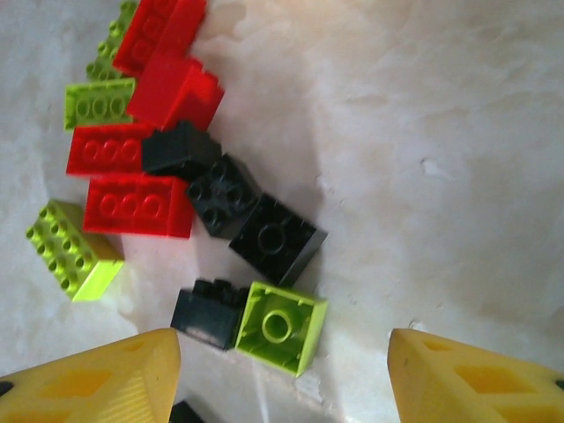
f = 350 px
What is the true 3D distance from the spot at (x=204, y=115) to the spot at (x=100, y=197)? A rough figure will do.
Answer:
~3 inches
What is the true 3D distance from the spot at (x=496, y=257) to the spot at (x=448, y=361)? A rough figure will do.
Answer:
~4 inches
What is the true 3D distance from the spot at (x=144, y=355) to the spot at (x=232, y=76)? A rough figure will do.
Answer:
~7 inches
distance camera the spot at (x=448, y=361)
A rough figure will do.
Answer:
~3 inches
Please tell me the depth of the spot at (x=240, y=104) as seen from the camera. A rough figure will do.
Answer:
~8 inches
